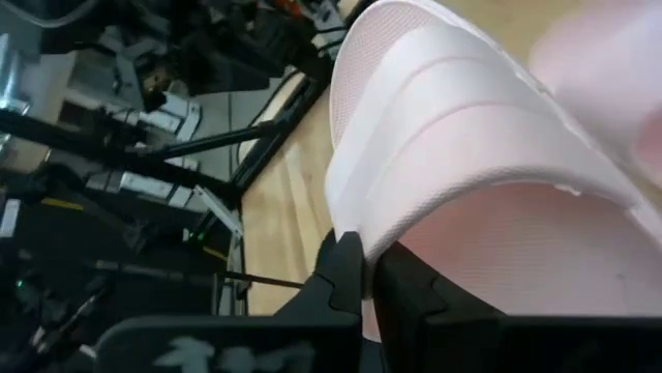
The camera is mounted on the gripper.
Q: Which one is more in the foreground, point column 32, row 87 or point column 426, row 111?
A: point column 426, row 111
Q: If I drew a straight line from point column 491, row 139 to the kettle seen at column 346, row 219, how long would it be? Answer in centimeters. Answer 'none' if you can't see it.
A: none
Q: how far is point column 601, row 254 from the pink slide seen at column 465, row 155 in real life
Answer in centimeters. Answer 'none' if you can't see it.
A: roughly 8.5 cm
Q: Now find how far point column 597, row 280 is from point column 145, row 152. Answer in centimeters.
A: roughly 72.0 cm
